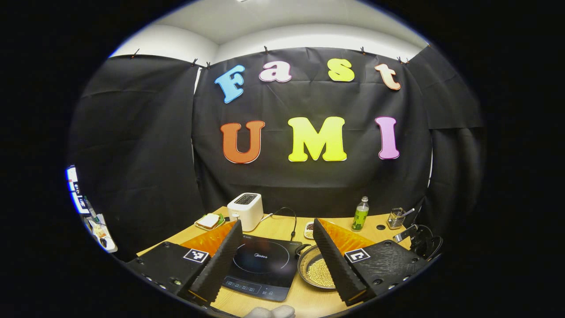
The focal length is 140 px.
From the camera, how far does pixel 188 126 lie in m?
0.894

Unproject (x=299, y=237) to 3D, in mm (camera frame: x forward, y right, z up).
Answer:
(565, 81, -398)

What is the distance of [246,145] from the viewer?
86.4 cm

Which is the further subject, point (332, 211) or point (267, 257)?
point (332, 211)

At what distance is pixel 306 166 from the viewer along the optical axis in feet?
2.666

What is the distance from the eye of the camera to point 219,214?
2.259ft

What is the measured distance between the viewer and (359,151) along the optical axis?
75.3 centimetres

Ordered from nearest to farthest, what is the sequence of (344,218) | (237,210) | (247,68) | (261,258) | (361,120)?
(261,258) < (237,210) < (344,218) < (361,120) < (247,68)

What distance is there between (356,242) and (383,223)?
0.721 meters

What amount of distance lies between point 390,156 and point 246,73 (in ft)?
3.929

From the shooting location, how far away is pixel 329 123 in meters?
0.779

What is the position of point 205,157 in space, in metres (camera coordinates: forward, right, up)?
(0.918, -0.550, 0.037)

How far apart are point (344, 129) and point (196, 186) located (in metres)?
1.122

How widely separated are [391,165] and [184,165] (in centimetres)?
142.5

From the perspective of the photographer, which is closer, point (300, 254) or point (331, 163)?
point (300, 254)

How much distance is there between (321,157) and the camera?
2.612 ft

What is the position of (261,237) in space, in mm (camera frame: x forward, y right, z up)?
(512, -86, -362)

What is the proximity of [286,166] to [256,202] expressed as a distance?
296mm

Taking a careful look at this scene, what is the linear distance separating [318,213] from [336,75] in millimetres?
1049

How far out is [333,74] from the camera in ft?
2.441

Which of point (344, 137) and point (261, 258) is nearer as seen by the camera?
point (261, 258)

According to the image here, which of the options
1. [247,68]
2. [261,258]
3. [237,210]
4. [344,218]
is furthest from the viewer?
[247,68]

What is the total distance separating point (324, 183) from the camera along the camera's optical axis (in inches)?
31.48
